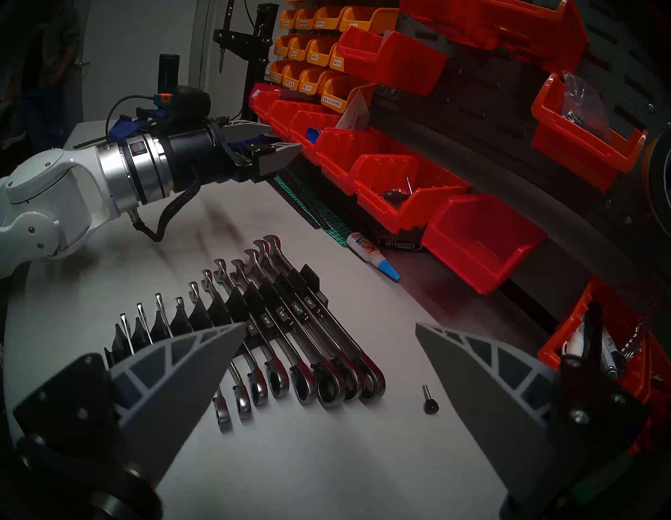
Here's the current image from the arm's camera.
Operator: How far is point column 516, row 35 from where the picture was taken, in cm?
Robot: That's 19.3 cm.
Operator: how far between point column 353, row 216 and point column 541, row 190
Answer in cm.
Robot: About 31.0 cm.
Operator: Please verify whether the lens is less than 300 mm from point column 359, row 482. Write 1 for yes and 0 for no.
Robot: 1
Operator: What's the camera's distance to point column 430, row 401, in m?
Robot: Point column 430, row 401 sits about 0.251 m away.
